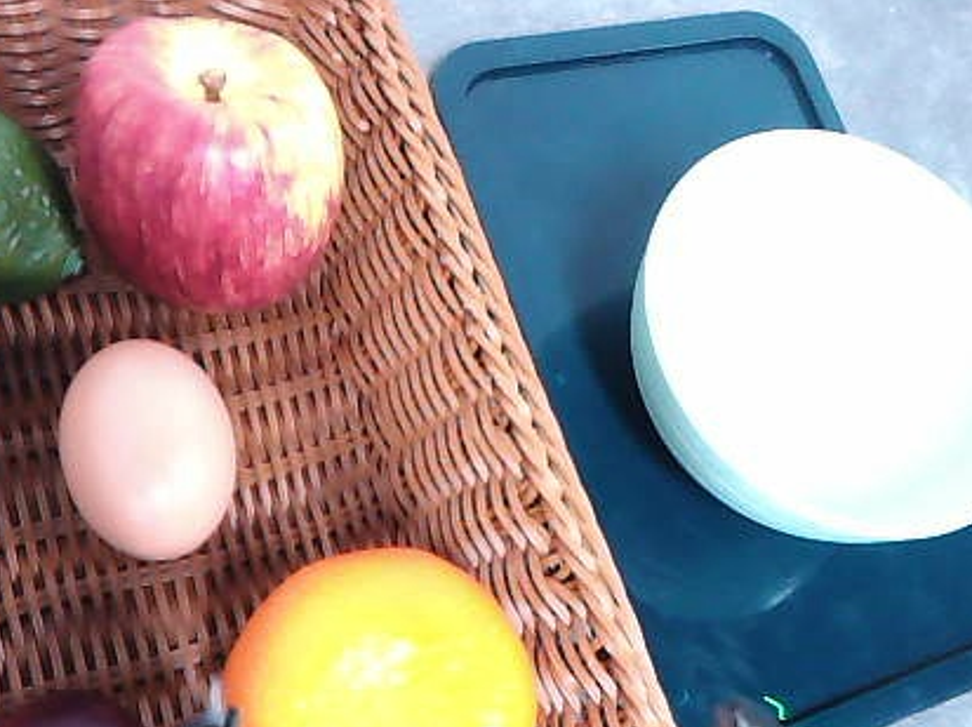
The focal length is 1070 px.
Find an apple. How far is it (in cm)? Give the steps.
Position in the image: (208, 156)
Endpoints: (210, 19), (210, 309)
Span in the image = 309 − 19 = 290 px
Physical span ≈ 7.6 cm
Depth = focal length × physical span / span in the image = 1070 × 7.6 / 290 = 28.0 cm
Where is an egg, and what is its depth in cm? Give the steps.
Position in the image: (144, 448)
Endpoints: (121, 341), (175, 558)
Span in the image = √((175 − 121)² + (558 − 341)²) = 224 px
Physical span ≈ 5.9 cm
Depth = focal length × physical span / span in the image = 1070 × 5.9 / 224 = 28.2 cm
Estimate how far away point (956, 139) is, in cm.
45.6
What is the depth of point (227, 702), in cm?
25.4
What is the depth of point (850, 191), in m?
0.37
